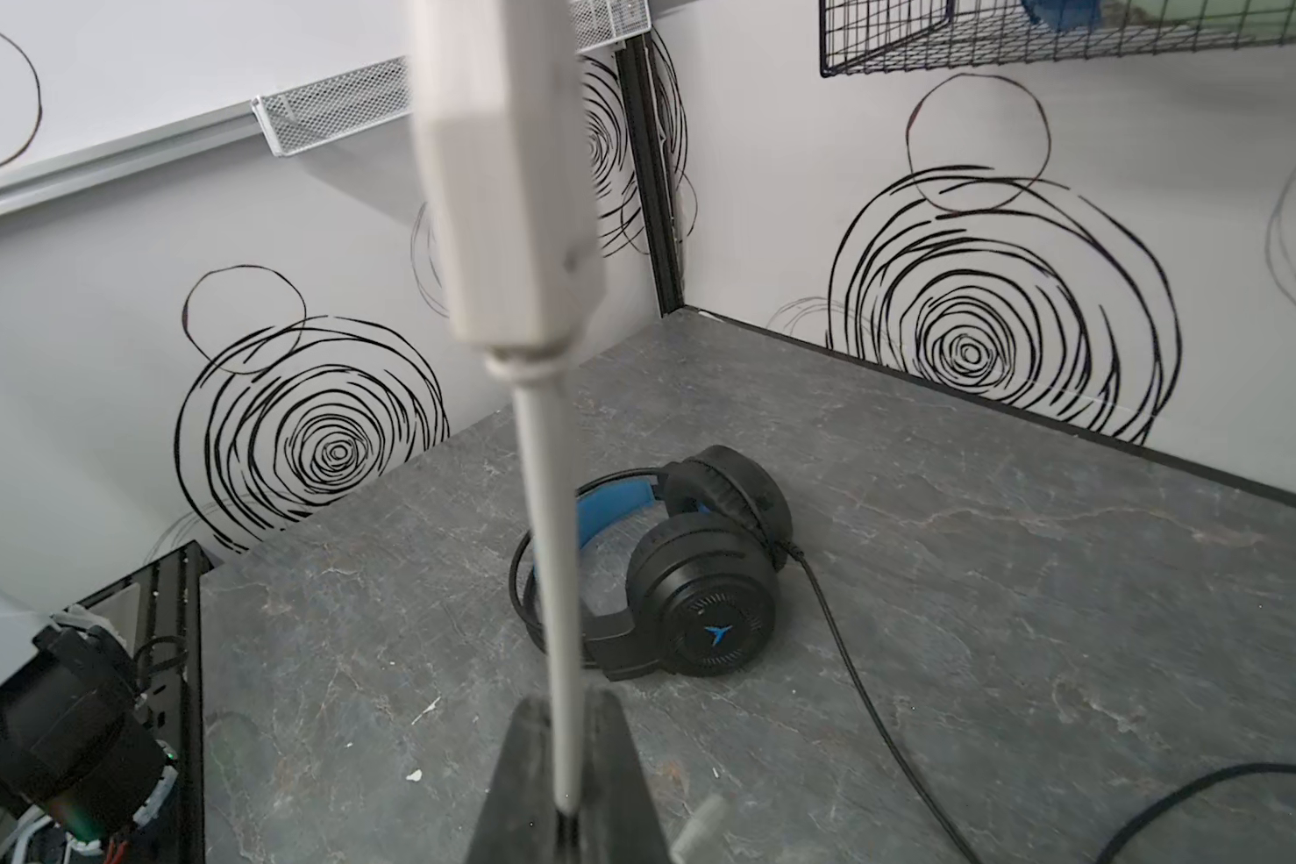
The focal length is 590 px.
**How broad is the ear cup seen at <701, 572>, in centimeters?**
Approximately 9.3 cm

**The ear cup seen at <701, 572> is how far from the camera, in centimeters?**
Approximately 35.9 cm

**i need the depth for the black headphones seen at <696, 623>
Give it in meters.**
Approximately 0.366 m

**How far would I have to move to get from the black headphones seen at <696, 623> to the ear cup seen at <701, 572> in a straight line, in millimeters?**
Approximately 32 mm

